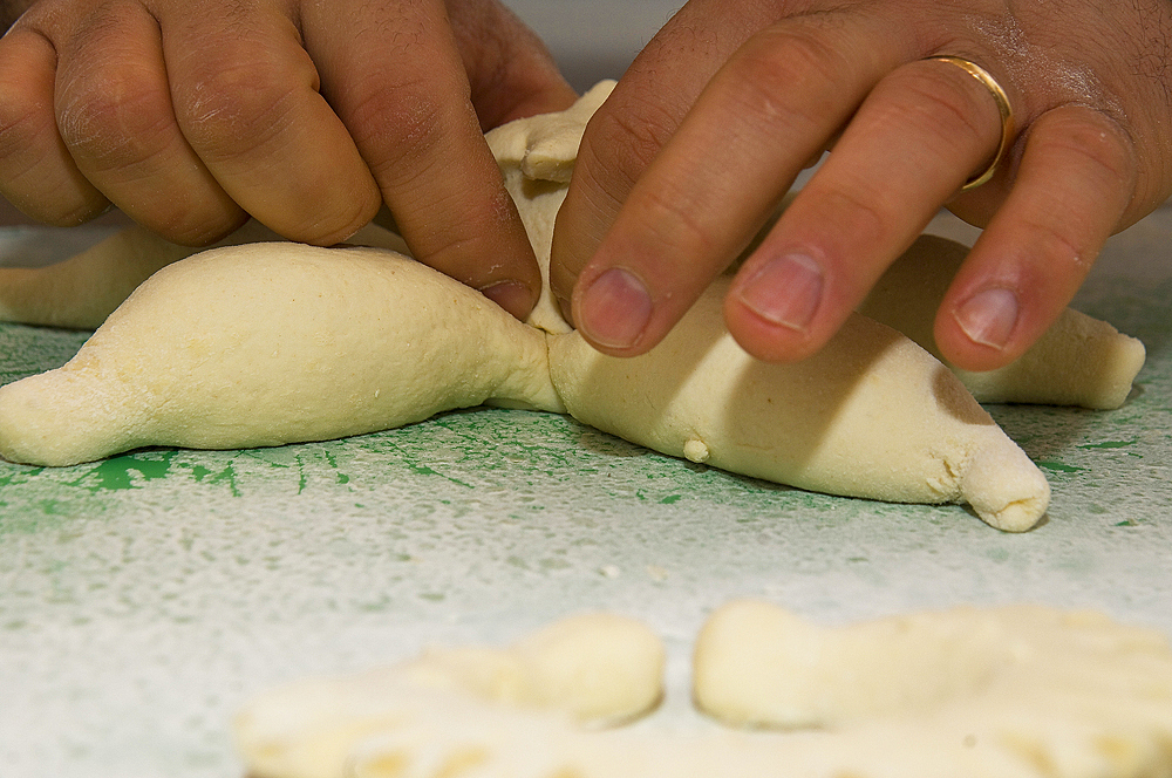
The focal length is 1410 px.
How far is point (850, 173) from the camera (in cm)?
22.1
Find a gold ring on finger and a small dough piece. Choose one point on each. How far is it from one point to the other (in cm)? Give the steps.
Gold ring on finger: at (1001, 108), depth ≈ 23.9 cm
Small dough piece: at (806, 415), depth ≈ 24.3 cm
Gap across the image ≈ 6.1 cm
Depth gap = 24.3 - 23.9 = 0.4 cm
Straight-line distance = sqrt(gap across the image^2 + depth gap^2) = sqrt(6.1^2 + 0.4^2) = 6.1 cm
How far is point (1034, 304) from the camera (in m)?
0.220
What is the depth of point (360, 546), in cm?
22.2
